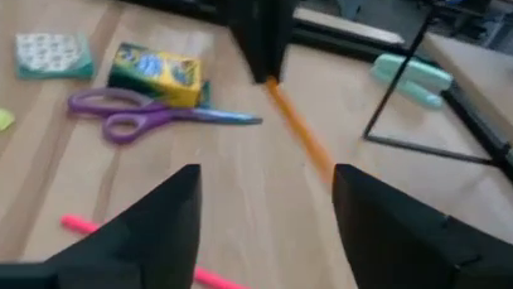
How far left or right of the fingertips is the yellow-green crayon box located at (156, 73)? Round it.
Something like 9cm left.

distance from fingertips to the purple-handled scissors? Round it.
roughly 32cm

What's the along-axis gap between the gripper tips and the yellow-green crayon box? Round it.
I'd say 33cm.

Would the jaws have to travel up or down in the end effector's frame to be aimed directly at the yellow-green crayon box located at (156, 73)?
The gripper should go down.

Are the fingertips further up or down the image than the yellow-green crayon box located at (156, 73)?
The fingertips are further down in the image.

